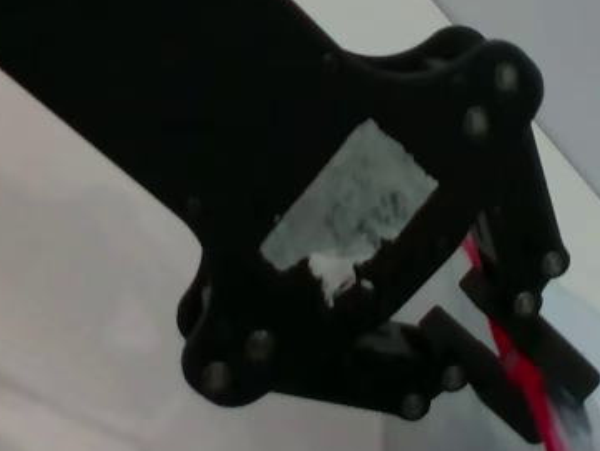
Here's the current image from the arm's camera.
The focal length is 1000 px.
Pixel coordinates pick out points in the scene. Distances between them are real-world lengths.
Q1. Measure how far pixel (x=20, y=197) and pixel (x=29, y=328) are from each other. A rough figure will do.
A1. ~2 inches

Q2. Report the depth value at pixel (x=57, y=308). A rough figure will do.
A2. 13 inches, roughly.

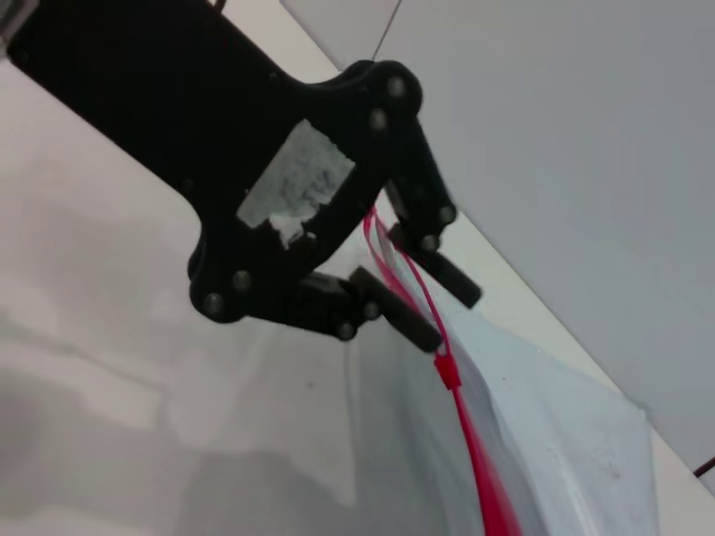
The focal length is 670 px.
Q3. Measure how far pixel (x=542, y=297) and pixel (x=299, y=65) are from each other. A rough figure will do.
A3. ~11 inches

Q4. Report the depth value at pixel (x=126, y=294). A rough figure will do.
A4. 13 inches, roughly.

